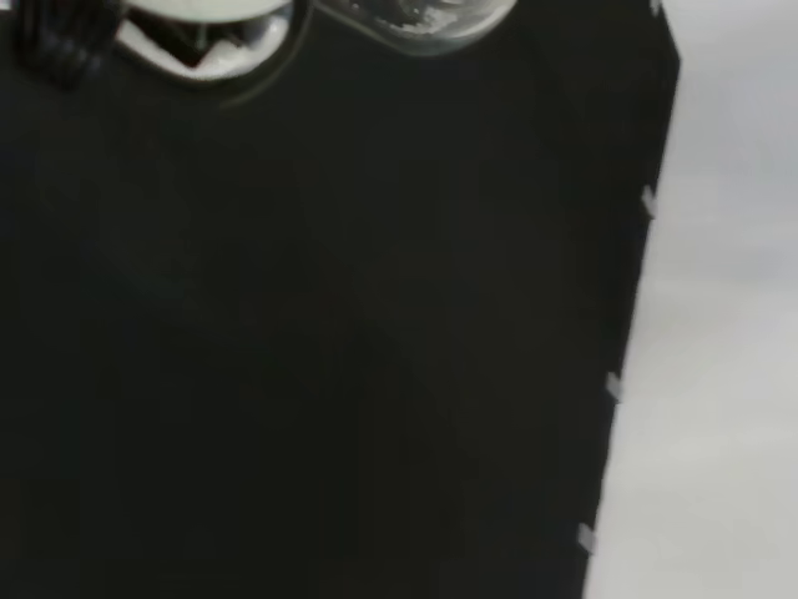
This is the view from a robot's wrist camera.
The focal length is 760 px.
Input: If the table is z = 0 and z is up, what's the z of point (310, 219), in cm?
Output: 0.0 centimeters
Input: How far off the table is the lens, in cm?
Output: 30.9 centimeters
